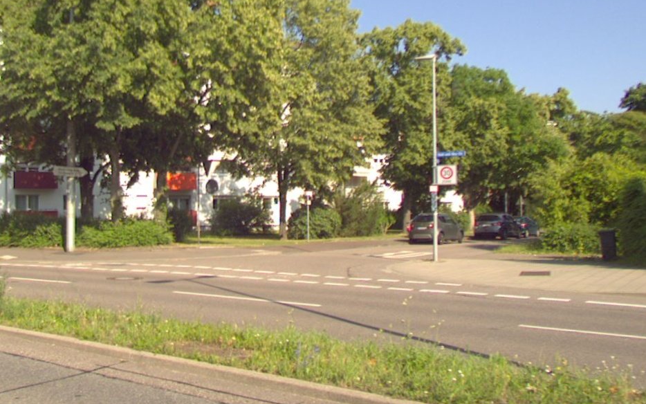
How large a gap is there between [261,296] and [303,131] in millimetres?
24247

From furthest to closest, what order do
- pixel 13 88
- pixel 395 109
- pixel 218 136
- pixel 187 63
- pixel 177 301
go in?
pixel 395 109 > pixel 218 136 > pixel 187 63 > pixel 13 88 > pixel 177 301

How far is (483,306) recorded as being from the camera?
11.9m

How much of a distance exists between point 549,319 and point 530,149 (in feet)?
154

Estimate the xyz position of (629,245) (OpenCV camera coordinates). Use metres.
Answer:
(8.09, 1.13, 20.88)

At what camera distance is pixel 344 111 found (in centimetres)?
3700

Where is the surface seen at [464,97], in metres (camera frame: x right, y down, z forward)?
(10.46, -7.76, 56.25)

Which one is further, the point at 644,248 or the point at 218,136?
the point at 218,136

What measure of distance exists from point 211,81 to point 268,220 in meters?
22.4

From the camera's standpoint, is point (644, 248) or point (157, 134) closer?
point (644, 248)

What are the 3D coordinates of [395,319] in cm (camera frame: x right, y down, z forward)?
(95, 159, 1000)

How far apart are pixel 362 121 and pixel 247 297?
2577 centimetres

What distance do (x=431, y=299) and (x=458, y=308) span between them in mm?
830

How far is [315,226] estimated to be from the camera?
38.4m

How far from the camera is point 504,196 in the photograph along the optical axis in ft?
223

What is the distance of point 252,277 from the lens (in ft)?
53.4

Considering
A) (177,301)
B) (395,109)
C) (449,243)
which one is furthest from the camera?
(395,109)

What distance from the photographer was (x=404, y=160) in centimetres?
4445

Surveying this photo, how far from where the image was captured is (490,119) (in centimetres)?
4617

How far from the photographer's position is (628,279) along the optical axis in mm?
16461

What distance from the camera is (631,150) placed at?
3572 centimetres

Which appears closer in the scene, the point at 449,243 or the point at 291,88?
the point at 291,88

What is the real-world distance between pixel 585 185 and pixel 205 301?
21845 millimetres
